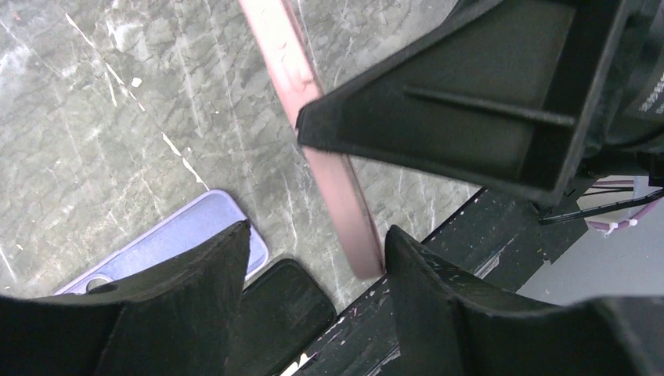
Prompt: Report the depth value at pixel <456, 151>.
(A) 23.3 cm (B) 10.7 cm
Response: (B) 10.7 cm

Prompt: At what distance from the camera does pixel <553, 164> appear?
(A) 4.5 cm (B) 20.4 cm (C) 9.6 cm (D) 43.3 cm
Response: (C) 9.6 cm

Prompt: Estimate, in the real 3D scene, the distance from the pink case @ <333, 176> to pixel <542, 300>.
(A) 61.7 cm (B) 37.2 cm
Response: (B) 37.2 cm

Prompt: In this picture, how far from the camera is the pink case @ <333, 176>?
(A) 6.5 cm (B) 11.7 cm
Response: (B) 11.7 cm

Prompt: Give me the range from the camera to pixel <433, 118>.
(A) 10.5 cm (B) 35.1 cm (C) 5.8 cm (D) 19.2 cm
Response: (A) 10.5 cm

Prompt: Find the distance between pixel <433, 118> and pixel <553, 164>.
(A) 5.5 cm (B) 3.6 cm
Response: (B) 3.6 cm

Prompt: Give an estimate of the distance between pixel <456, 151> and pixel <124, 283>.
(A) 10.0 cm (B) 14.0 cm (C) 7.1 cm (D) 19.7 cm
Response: (A) 10.0 cm

